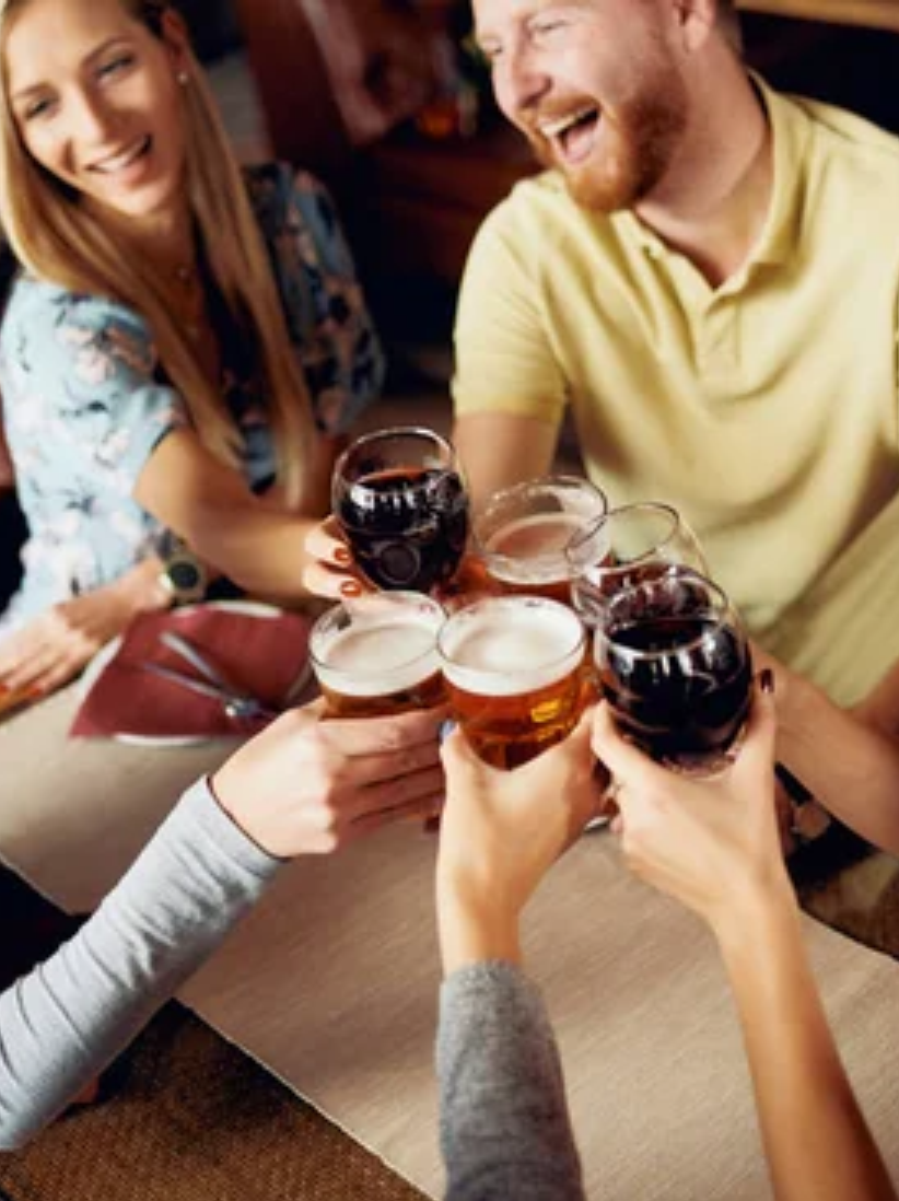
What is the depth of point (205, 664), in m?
1.832
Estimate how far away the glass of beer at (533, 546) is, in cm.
160.8
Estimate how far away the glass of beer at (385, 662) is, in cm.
142.3
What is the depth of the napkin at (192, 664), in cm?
184.2
